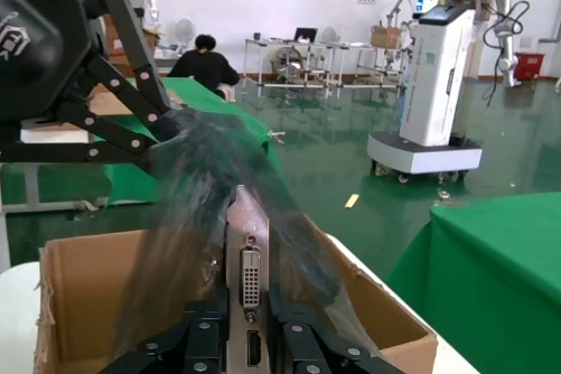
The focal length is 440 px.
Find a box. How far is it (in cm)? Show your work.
Position in the image: (385, 38)
Edge pixels: (371, 37), (400, 37)
Apparent size = 400 - 371 = 29 px
True size ≈ 36.4 cm
Distance = focal length * true size / apparent size = 440 * 36.4 / 29 = 552.3 cm
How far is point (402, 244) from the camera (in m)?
2.205
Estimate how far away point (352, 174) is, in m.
3.138
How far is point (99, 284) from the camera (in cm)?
49.5
